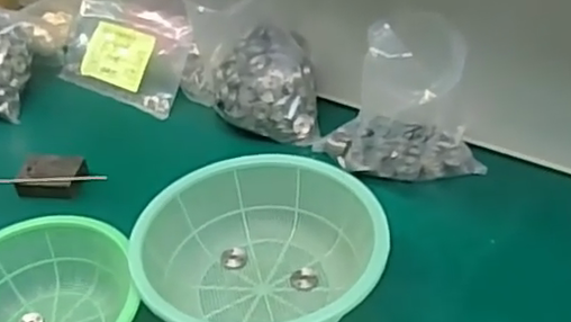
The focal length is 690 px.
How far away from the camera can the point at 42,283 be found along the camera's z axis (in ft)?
1.86

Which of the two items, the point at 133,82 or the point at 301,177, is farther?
the point at 133,82

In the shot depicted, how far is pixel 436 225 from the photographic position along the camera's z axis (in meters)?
0.59

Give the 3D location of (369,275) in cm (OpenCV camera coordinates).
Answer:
(5.6, 7.8, 47.6)

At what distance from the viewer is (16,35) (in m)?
0.78

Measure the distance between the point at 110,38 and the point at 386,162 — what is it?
1.208 feet

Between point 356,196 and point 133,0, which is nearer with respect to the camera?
point 356,196

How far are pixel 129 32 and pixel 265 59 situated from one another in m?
0.20

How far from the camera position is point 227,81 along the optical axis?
0.68 metres

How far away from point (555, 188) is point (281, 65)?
0.27m

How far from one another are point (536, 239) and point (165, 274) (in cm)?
29.7

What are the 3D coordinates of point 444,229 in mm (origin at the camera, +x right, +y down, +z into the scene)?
(130, 57, 585)

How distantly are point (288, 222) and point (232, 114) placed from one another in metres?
0.14

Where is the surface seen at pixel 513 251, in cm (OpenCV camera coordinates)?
(17.8, 7.2, 56.3)

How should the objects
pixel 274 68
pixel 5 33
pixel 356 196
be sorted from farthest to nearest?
pixel 5 33
pixel 274 68
pixel 356 196

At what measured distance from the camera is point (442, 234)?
1.907ft

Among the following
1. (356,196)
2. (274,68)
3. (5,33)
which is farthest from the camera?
(5,33)

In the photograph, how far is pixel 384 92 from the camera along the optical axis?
577 millimetres

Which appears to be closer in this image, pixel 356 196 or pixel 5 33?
pixel 356 196

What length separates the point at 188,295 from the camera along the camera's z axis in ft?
1.79

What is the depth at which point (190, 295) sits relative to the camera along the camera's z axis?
54.7 cm

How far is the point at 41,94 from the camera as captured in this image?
2.695 ft

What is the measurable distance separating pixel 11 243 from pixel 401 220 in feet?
1.09
